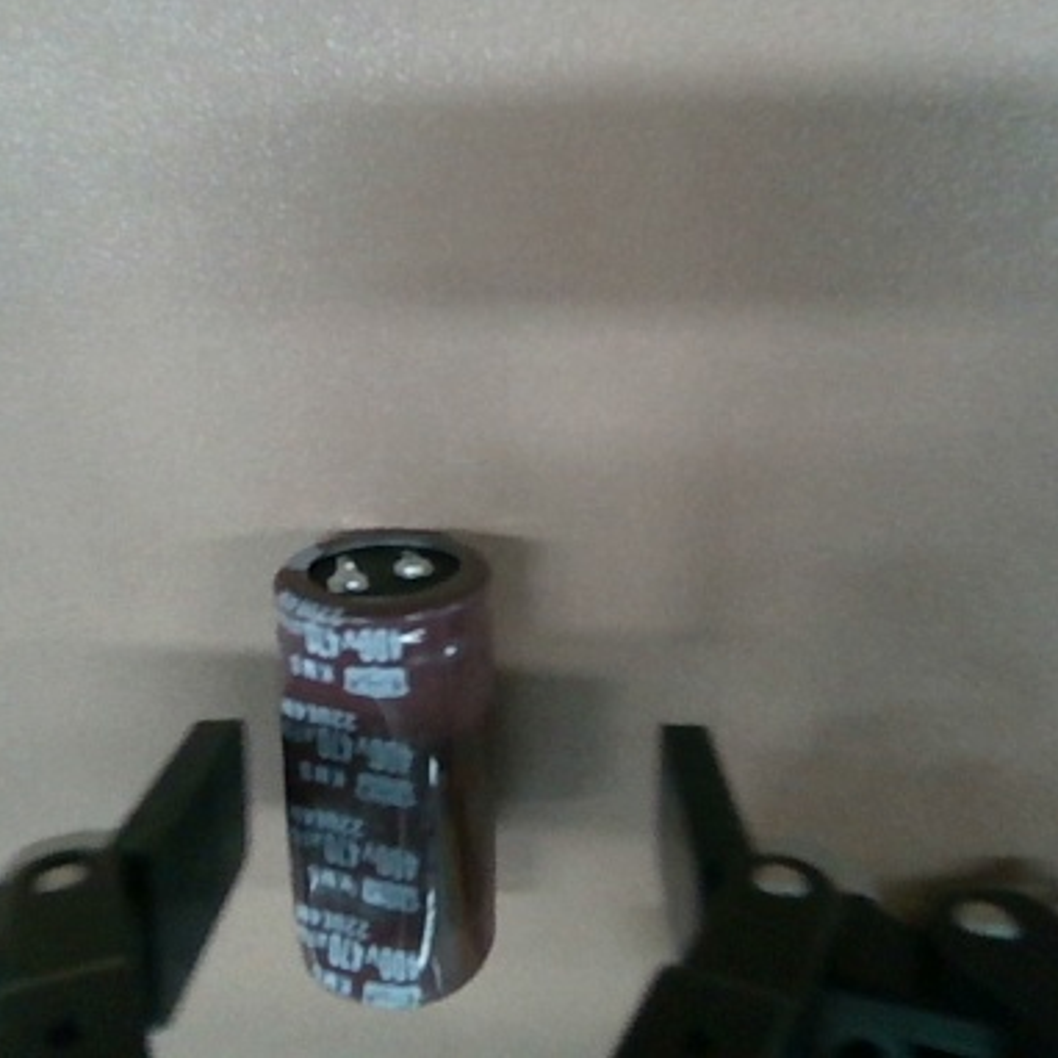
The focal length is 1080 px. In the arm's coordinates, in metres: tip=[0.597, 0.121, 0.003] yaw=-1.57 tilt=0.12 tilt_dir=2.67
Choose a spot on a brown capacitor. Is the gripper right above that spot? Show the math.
Brown capacitor: pixel (383, 771)
Spot straight below the gripper: (448, 810)
Gap right in the image: about -0.006 m
Gap up in the image: about 0.017 m
Image right, in the arm's axes = (cos(yaw), sin(yaw)) = (cos(-1.57), sin(-1.57)) = (0.001, -1.000)
Image up, in the arm's axes = (-sin(yaw), cos(yaw)) = (1.000, 0.001)
Move = gap right * image right + gap up * image up = -0.006 * (0.001, -1.000) + 0.017 * (1.000, 0.001) = (0.017, 0.006) m
Target = tip + move = (0.597, 0.121) + (0.017, 0.006) = (0.614, 0.127) m
Distance to move = sqrt(0.017^2 + 0.006^2) = 0.018 m
Lined up (within 0.02 m)? 0.018 < 0.02, so yes
